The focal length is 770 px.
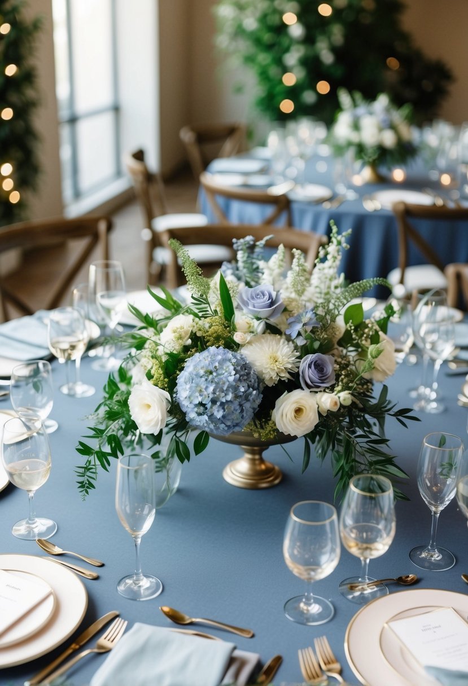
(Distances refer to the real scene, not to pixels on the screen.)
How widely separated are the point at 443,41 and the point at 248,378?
27.6ft

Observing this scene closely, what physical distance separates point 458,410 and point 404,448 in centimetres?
25

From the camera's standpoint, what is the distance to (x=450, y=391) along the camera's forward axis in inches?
73.9

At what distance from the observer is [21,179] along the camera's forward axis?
5.14 m

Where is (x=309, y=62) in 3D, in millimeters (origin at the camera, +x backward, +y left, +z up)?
(-7320, -721, 2671)

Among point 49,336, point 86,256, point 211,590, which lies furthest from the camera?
point 86,256

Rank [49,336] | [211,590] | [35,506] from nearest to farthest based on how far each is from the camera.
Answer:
[211,590], [35,506], [49,336]

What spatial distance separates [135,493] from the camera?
111cm

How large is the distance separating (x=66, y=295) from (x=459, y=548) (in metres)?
3.95

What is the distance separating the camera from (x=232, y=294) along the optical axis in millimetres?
1412

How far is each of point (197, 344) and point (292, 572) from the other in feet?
1.36

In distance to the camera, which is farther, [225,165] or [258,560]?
[225,165]

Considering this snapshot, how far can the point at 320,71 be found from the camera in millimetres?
7445

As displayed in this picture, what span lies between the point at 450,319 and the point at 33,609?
1.11 m

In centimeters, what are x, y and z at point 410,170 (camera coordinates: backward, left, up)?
(-449, -103, 101)

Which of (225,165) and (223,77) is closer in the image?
(225,165)

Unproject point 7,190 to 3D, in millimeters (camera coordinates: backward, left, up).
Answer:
(-5012, 1480, 996)

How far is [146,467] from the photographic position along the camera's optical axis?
111 cm

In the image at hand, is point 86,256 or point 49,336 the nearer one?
point 49,336

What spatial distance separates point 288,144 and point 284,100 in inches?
142

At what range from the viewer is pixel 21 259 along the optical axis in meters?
5.65

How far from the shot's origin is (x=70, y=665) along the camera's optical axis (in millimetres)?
1024

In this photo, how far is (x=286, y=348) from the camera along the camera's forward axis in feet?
4.26
